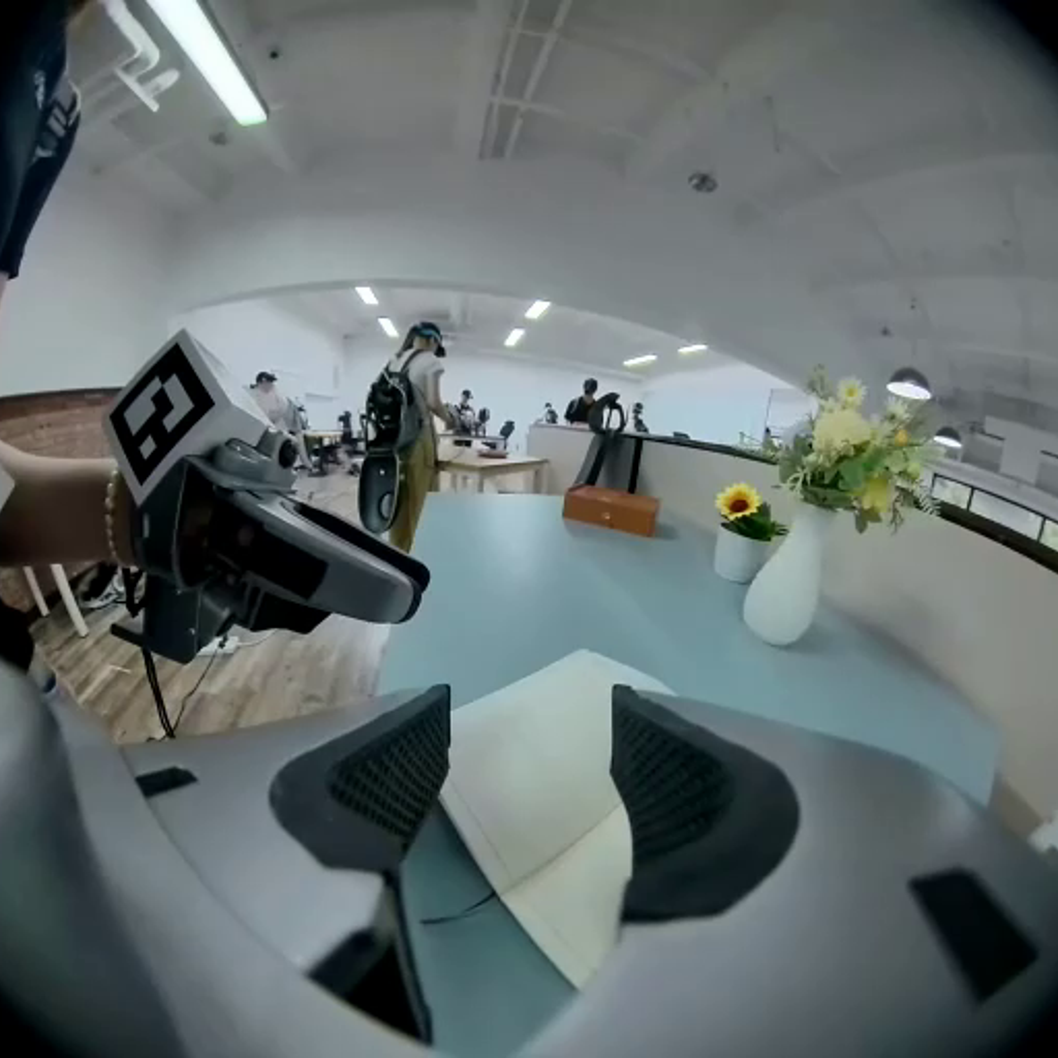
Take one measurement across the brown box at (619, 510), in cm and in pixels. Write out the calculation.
Real size ≈ 24.0 cm
Edge pixels: (564, 499), (655, 517)
Apparent size = √((655 − 564)² + (517 − 499)²) = 93 px
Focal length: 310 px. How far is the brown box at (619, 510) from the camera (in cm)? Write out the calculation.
Distance from the camera = focal length × real size / apparent size = 310 × 24.0 / 93 = 80.0 cm
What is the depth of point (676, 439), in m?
1.03
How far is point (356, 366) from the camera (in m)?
4.98
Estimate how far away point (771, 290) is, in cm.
233.6
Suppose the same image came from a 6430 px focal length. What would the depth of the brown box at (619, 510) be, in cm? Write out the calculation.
Distance from the camera = focal length × real size / apparent size = 6430 × 24.0 / 93 = 1659.4 cm
